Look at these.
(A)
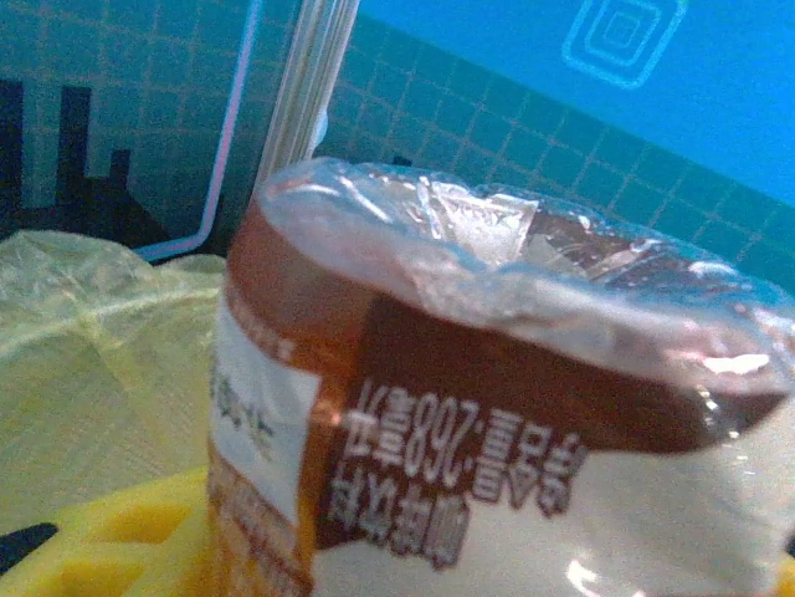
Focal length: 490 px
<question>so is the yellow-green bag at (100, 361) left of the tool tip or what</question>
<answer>yes</answer>
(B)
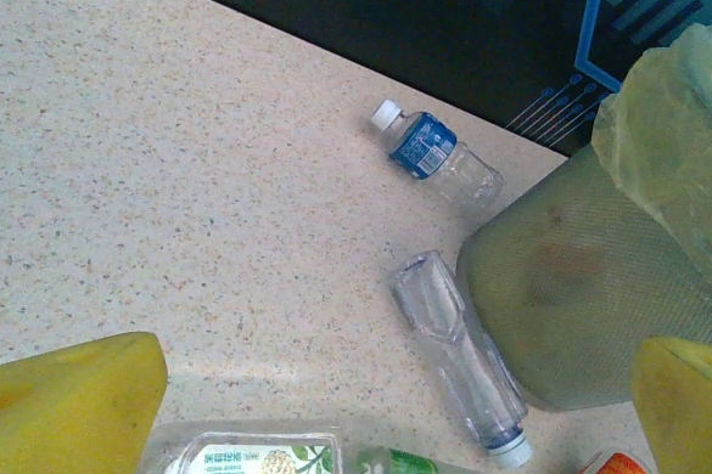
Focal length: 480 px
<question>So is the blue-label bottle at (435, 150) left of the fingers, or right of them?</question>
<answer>right</answer>
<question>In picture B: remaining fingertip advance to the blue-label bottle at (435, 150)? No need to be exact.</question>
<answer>0.40 m</answer>
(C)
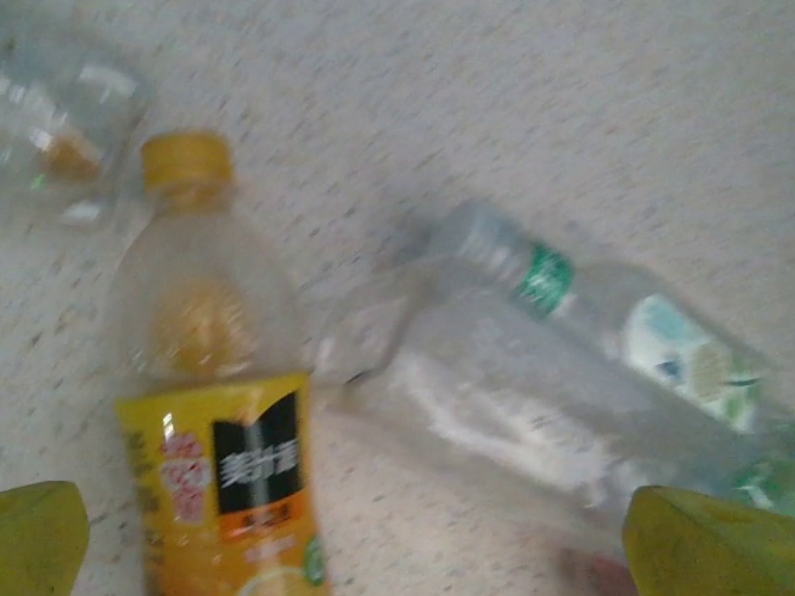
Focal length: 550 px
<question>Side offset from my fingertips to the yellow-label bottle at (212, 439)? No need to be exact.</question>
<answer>0.04 m to the left</answer>
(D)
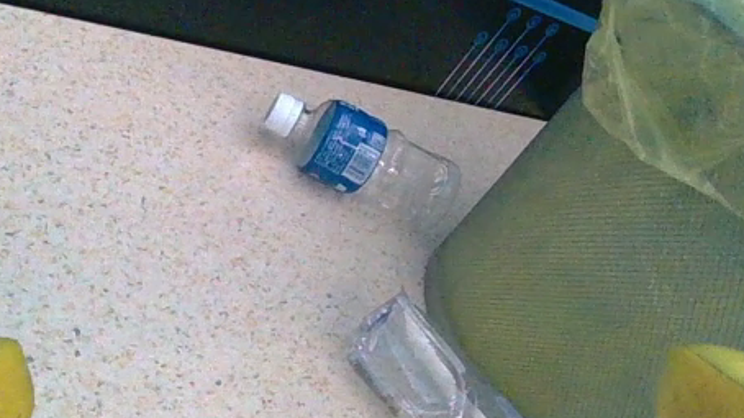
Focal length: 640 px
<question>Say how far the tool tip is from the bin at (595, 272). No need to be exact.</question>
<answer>0.31 m</answer>
